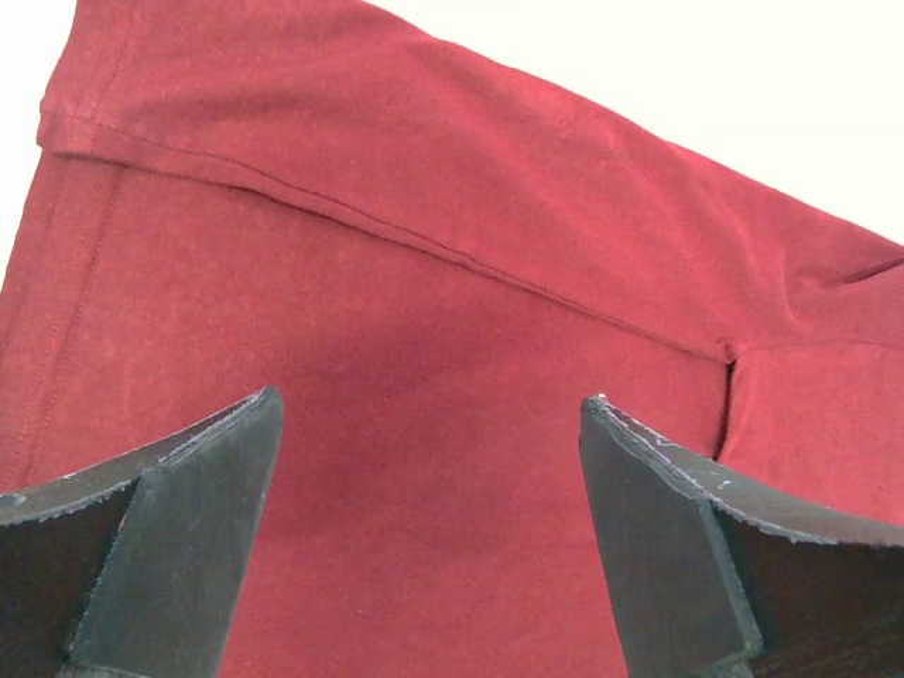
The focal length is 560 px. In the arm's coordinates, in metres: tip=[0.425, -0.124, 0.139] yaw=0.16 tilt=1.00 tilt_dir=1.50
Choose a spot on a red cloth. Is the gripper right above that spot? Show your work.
Red cloth: pixel (305, 198)
Where the gripper would land: (353, 398)
Gap right in the image ≈ -0.025 m
Gap up in the image ≈ 0.092 m
Image right, in the arm's axes = (cos(yaw), sin(yaw)) = (cos(0.16), sin(0.16)) = (0.987, 0.159)
Image up, in the arm's axes = (-sin(yaw), cos(yaw)) = (-0.159, 0.987)
Move = gap right * image right + gap up * image up = -0.025 * (0.987, 0.159) + 0.092 * (-0.159, 0.987) = (-0.039, 0.087) m
Target = tip + move = (0.425, -0.124) + (-0.039, 0.087) = (0.386, -0.037) m
Length of the move = sqrt((-0.039)^2 + 0.087^2) = 0.095 m
Lined up (within 0.02 m)? 0.095 >= 0.02, so no
